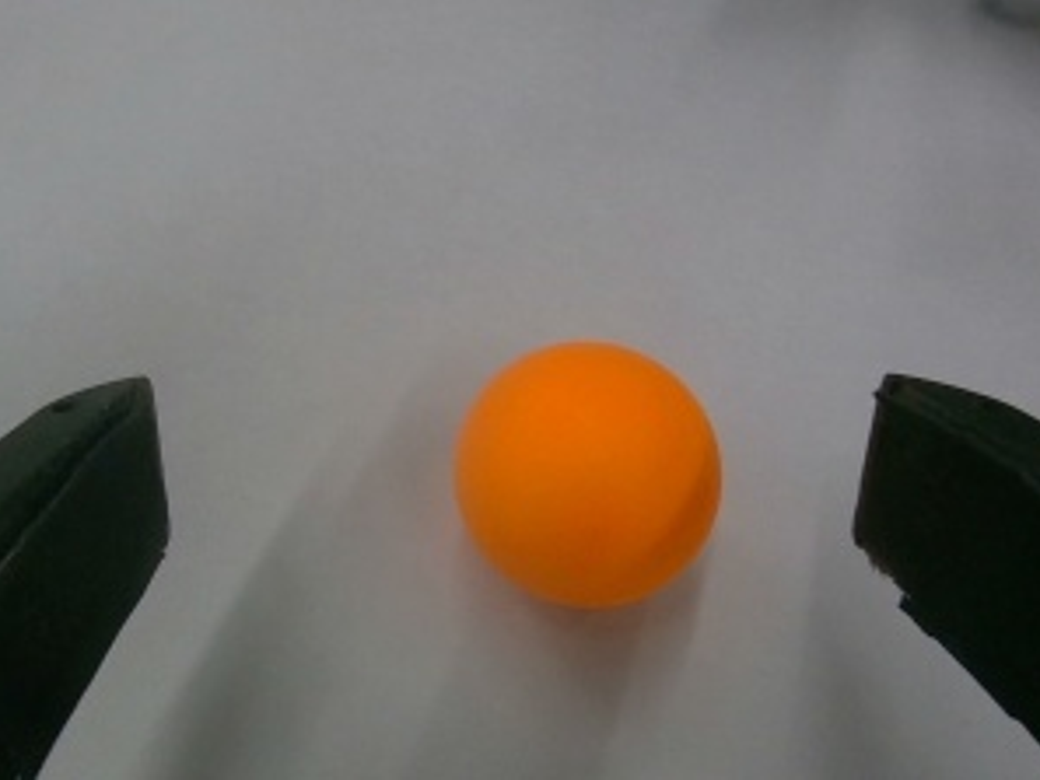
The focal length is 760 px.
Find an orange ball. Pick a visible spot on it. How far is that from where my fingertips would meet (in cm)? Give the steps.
Where the fingertips would meet: at (496, 411), depth ≈ 11.4 cm
Orange ball: at (586, 452), depth ≈ 10.3 cm
Ahead = object depth − fingertip depth = 10.3 − 11.4 = -1.1 cm
Right of the fingertips ≈ 1.1 cm
Down from the fingertips ≈ 0.5 cm
Total distance = √(ahead² + right² + down²) = √((-1.1)² + 1.1² + 0.5²) = 1.6 cm
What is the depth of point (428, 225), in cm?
17.8
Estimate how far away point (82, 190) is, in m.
0.18
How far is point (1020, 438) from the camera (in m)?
0.07
